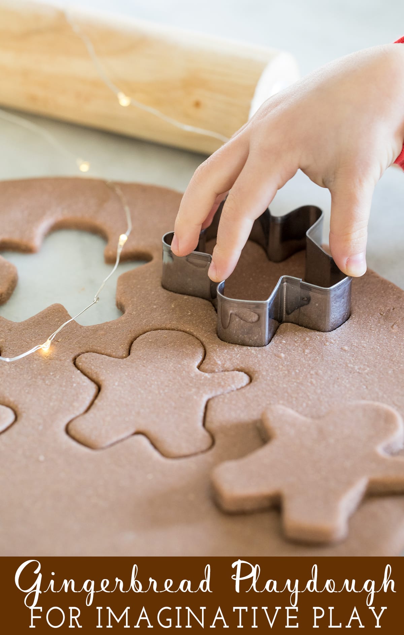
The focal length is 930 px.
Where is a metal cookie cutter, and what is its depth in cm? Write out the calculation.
Position in the image: (289, 289)
Edges: (162, 278), (350, 281)
Size in pixels = sqrt((350 - 162)**2 + (281 - 278)**2) = 188 px
Actual size ~ 7.7 cm
Distance = focal length * actual size / size in pixels = 930 * 7.7 / 188 = 38.1 cm
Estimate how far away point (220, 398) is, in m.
0.349
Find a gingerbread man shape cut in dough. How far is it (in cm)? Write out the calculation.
Position in the image: (152, 394)
Edges: (68, 425), (247, 375)
Size in pixels = sqrt((247 - 68)**2 + (425 - 375)**2) = 186 px
Actual size ~ 7.1 cm
Distance = focal length * actual size / size in pixels = 930 * 7.1 / 186 = 35.5 cm
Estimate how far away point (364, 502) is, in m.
0.316
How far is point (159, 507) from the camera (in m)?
0.317
